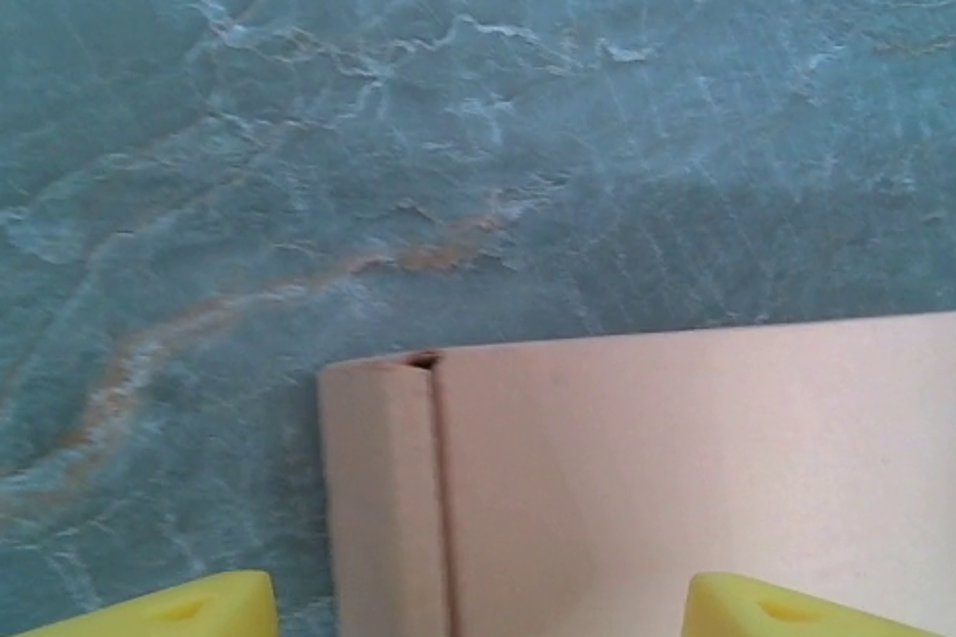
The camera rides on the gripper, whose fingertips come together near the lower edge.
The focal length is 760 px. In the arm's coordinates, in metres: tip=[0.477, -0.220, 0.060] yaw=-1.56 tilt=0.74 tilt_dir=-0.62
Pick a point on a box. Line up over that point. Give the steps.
Box: at (729, 499)
Going straight down, the gripper lands at: (468, 602)
Error right in the picture ≈ 0.044 m
Error up in the picture ≈ 0.011 m
Picture right, in the arm's axes = (cos(yaw), sin(yaw)) = (cos(-1.56), sin(-1.56)) = (0.011, -1.000)
Picture up, in the arm's axes = (-sin(yaw), cos(yaw)) = (1.000, 0.011)
Move = error right * picture right + error up * picture up = 0.044 * (0.011, -1.000) + 0.011 * (1.000, 0.011) = (0.011, -0.044) m
Target = tip + move = (0.477, -0.220) + (0.011, -0.044) = (0.488, -0.264) m
Length of the move = sqrt(0.011^2 + (-0.044)^2) = 0.045 m
Lined up before the move (within 0.02 m)? 0.045 >= 0.02, so no
